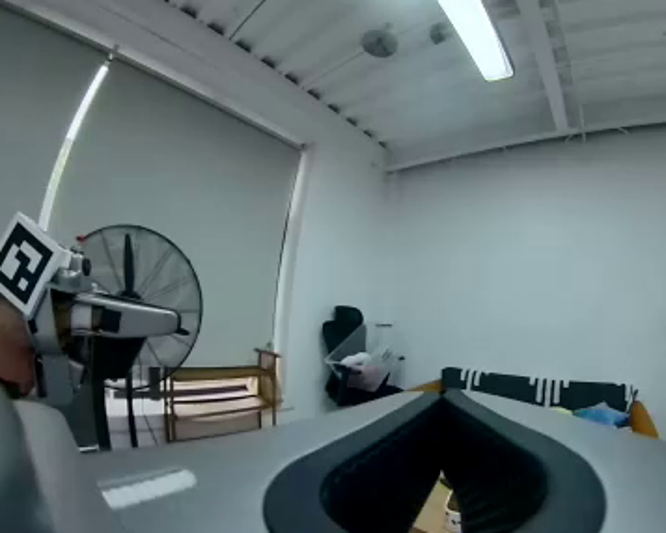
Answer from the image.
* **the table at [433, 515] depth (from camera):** 29.8 in
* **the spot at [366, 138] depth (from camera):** 112.0 in
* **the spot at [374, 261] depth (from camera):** 117.1 in
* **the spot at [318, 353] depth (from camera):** 99.4 in
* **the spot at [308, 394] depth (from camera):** 96.5 in
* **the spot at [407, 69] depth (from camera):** 71.1 in
